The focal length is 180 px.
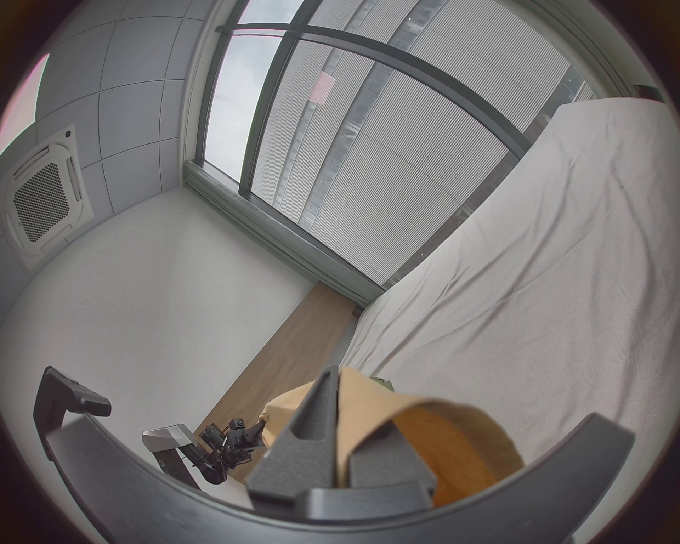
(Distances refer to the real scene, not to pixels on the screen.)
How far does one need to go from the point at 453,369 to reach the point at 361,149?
1.239m

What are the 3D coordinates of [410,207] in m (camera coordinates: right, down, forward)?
(0.459, -0.424, 1.113)

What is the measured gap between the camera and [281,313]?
1341mm

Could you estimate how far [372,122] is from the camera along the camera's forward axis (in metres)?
0.919

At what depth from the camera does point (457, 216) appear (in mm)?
996

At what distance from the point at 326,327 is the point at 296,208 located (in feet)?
3.320

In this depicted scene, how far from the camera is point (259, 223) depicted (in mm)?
1479

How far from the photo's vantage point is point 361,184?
3.844 ft

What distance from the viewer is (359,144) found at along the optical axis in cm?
102.8

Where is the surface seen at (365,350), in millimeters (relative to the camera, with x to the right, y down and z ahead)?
(145, 430, 975)

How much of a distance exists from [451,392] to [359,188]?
1218 mm

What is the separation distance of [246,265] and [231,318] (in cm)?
49.9

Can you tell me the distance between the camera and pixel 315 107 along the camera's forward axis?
3.221 feet

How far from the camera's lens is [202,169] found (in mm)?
1500

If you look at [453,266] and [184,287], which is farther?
[184,287]

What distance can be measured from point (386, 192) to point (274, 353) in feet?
4.179

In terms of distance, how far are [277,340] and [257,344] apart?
0.446ft

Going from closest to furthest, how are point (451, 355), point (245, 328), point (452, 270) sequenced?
point (451, 355) < point (452, 270) < point (245, 328)

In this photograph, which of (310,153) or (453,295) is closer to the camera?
(453,295)

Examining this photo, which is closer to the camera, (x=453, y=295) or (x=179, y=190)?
(x=453, y=295)

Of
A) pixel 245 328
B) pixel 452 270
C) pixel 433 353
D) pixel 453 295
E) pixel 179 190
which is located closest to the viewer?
pixel 433 353

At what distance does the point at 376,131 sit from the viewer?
945mm

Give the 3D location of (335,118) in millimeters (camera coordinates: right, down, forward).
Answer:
(-25, -1011, 984)
